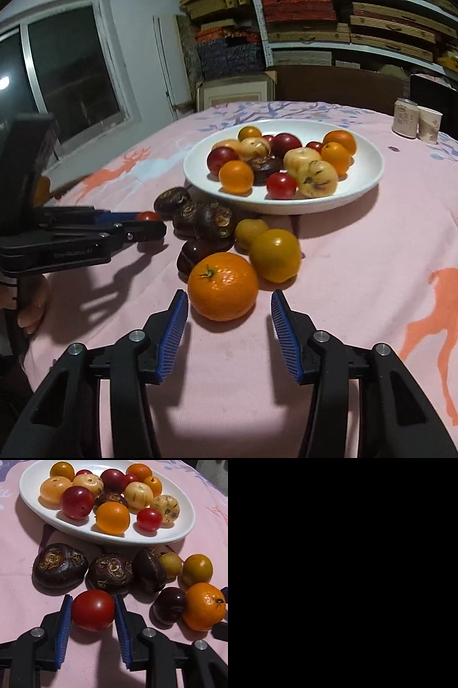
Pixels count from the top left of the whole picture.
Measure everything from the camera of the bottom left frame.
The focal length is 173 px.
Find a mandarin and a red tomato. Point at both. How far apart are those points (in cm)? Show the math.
Mandarin: at (204, 606), depth: about 11.7 cm
Red tomato: at (92, 610), depth: about 11.0 cm
Difference in the image plane: about 9.2 cm
Depth difference = 11.7 - 11.0 = 0.7 cm
Straight-line distance = sqrt(difference in the image plane^2 + depth difference^2) = sqrt(9.2^2 + 0.7^2) = 9.2 cm
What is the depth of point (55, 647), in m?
0.07
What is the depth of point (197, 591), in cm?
12.9
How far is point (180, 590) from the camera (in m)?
0.13
